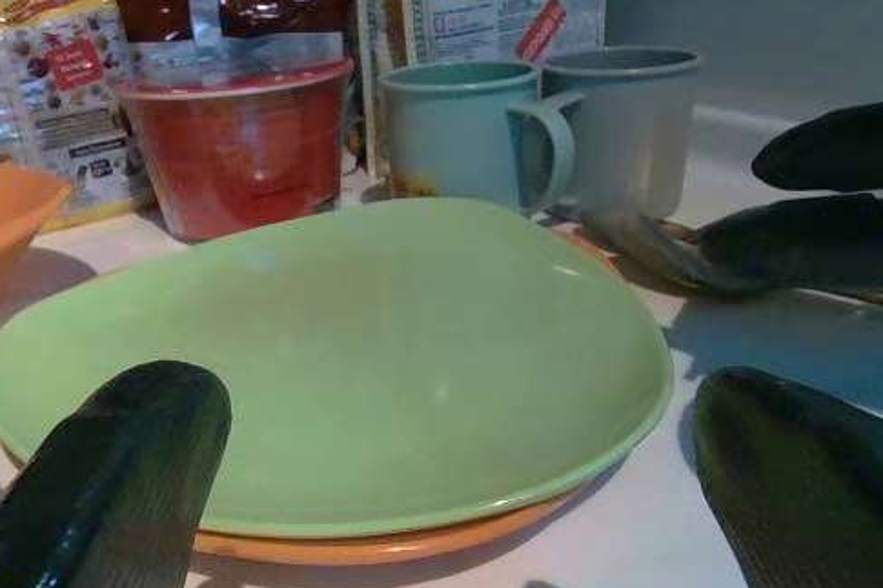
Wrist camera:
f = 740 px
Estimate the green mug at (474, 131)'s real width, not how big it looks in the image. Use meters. 0.096 m
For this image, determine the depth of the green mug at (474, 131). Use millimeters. 369 mm
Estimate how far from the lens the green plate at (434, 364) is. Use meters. 0.264 m
